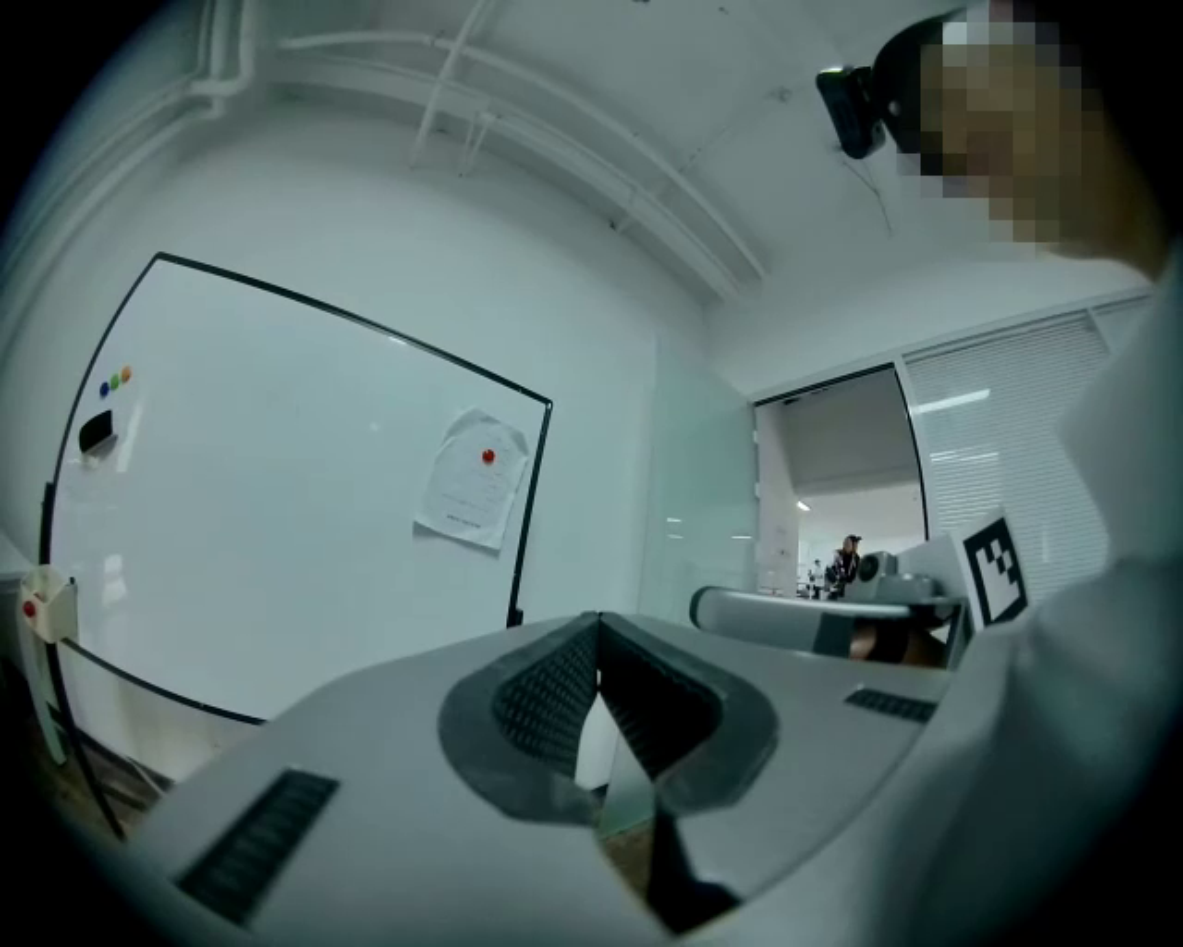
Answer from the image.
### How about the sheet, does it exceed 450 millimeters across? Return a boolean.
False

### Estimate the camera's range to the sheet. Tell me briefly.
Maybe 601 millimeters.

